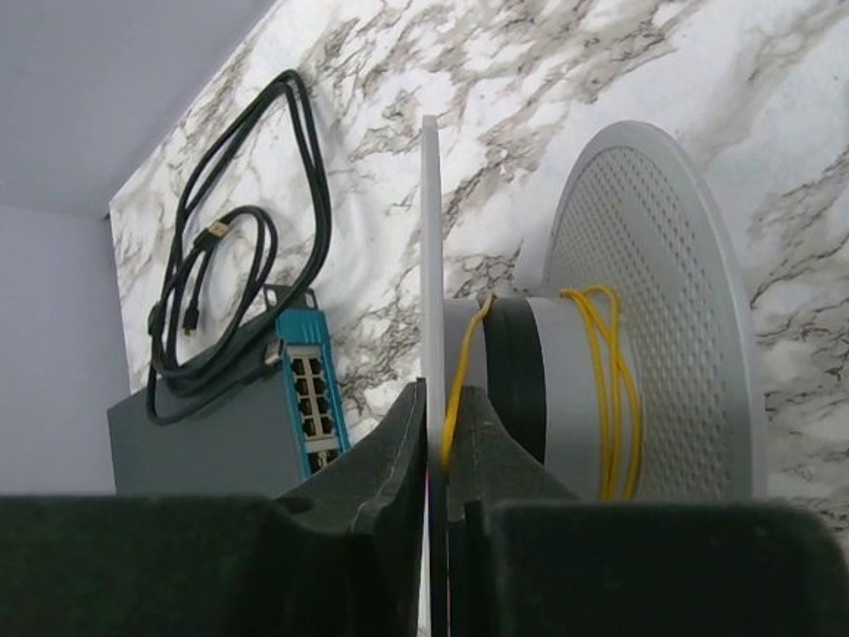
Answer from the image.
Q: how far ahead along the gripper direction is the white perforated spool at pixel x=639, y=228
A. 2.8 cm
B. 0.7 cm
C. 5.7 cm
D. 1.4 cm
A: C. 5.7 cm
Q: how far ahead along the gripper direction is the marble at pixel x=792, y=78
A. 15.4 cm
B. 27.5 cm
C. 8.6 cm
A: A. 15.4 cm
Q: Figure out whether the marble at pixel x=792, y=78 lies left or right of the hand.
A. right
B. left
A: A. right
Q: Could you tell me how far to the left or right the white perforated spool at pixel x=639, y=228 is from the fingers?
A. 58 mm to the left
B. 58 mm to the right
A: B. 58 mm to the right
